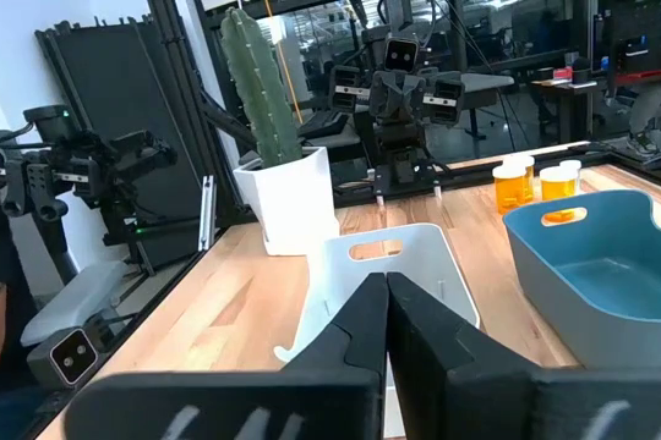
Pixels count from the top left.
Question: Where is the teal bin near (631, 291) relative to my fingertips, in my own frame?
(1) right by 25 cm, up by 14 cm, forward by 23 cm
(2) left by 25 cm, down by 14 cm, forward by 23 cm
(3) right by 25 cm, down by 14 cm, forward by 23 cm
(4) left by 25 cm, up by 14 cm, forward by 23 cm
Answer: 3

